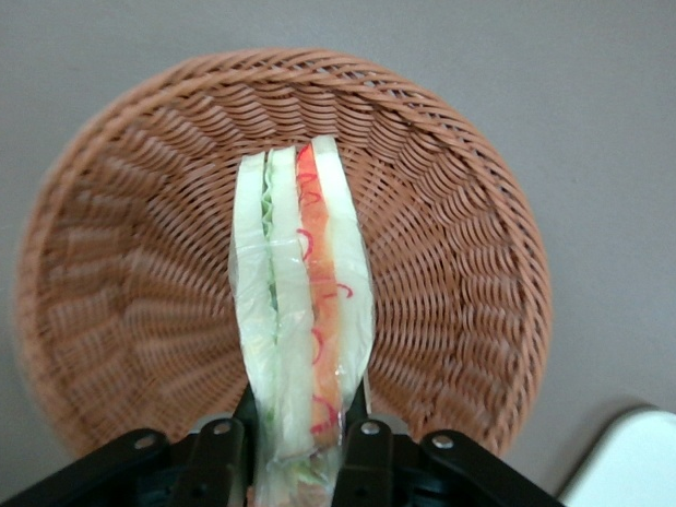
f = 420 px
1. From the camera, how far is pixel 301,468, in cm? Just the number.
13
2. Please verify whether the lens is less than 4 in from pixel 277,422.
no
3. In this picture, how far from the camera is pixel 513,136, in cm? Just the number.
27
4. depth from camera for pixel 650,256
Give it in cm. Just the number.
28
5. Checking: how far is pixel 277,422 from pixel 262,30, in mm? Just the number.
226
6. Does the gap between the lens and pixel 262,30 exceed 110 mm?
yes
